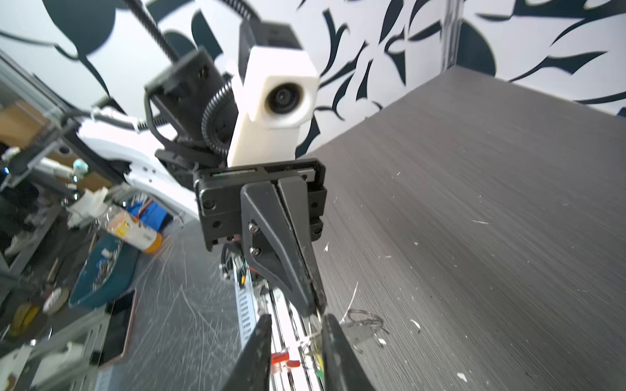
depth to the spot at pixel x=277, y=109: 117 mm
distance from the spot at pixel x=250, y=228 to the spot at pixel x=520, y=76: 808 mm
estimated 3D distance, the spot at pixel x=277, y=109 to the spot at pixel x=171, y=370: 568 mm
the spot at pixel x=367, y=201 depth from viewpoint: 536 mm
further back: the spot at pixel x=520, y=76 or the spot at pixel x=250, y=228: the spot at pixel x=520, y=76
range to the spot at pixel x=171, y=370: 436 mm
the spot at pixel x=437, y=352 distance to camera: 339 mm
